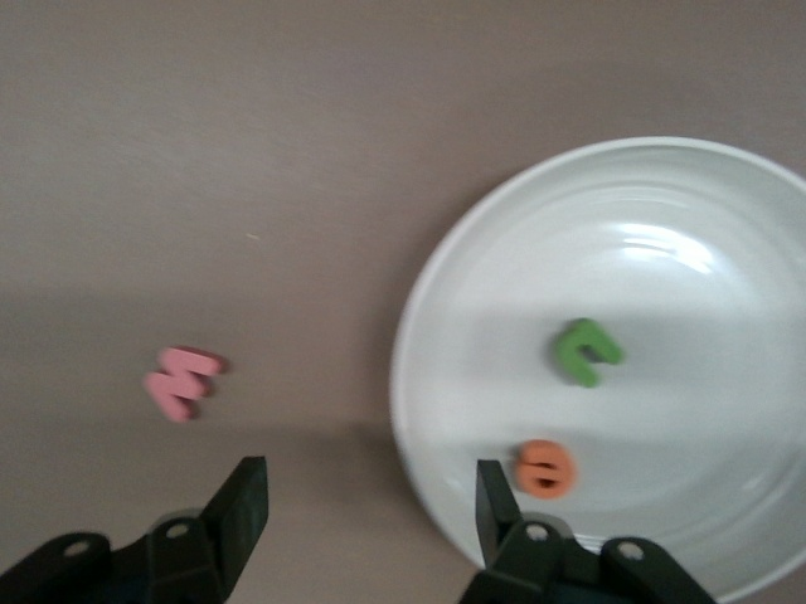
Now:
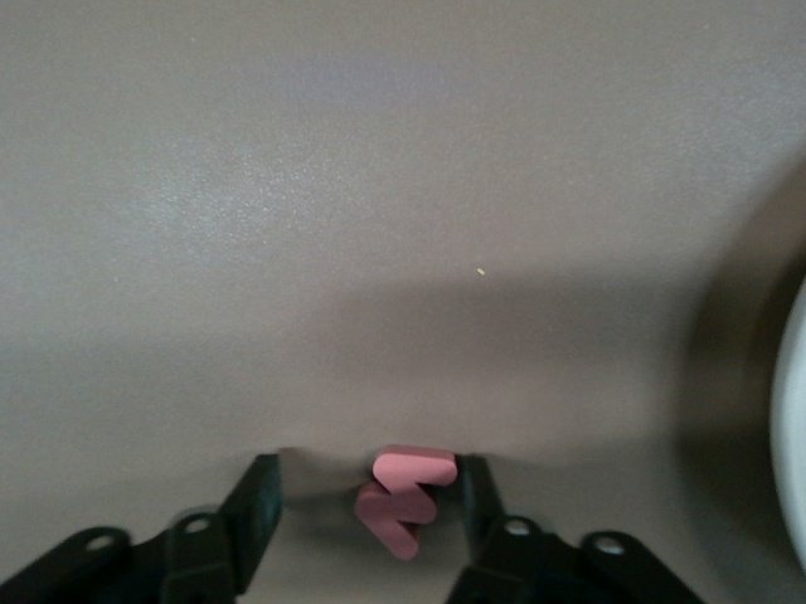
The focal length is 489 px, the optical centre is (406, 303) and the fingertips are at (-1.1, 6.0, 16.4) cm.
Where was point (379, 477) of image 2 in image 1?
[161, 363]
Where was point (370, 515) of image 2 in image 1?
[151, 387]
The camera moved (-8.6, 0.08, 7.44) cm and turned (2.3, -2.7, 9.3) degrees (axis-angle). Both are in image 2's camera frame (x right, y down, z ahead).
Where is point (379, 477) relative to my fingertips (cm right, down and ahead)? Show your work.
Match in image 1: (161, 363)
Lens distortion: small
Without the rotation = (161, 363) rotated by (-2.3, 2.7, -9.3) degrees = (202, 418)
Shift in x = 202 − 379 = -177 px
Pixels from centre = 202 − 406 = -204 px
Depth = (focal length × move right − pixels from centre × move ahead) ÷ shift = (489 × (-8.6) − (-204) × 7.44) ÷ (-177) = (-4205.4 − (-1517.76)) ÷ (-177) = -2687.64 ÷ (-177) = 15.2 cm
Right of the camera = (x − centre x) × depth ÷ focal length = (379 − 406) × 15.2 ÷ 489 = -0.8 cm
Down from the camera = (y − centre y) × depth ÷ focal length = (477 − 303) × 15.2 ÷ 489 = 5.4 cm
Offset = (right, down, depth) − fingertips = (-0.8, 5.4, 15.2) − (-1.1, 6.0, 16.4) = (0.3, -0.6, -1.2) cm
Between the fingers? yes
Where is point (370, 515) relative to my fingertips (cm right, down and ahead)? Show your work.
Match in image 1: (151, 387)
Lens distortion: small
Without the rotation = (151, 387) rotated by (-2.3, 2.7, -9.3) degrees = (195, 443)
Shift in x = 195 − 370 = -175 px
Pixels from centre = 195 − 406 = -211 px
Depth = (focal length × move right − pixels from centre × move ahead) ÷ shift = (489 × (-8.6) − (-211) × 7.44) ÷ (-175) = (-4205.4 − (-1569.84)) ÷ (-175) = -2635.56 ÷ (-175) = 15.1 cm
Right of the camera = (x − centre x) × depth ÷ focal length = (370 − 406) × 15.1 ÷ 489 = -1.1 cm
Down from the camera = (y − centre y) × depth ÷ focal length = (515 − 303) × 15.1 ÷ 489 = 6.5 cm
Offset = (right, down, depth) − fingertips = (-1.1, 6.5, 15.1) − (-1.1, 6.0, 16.4) = (0.0, 0.5, -1.3) cm
Between the fingers? yes
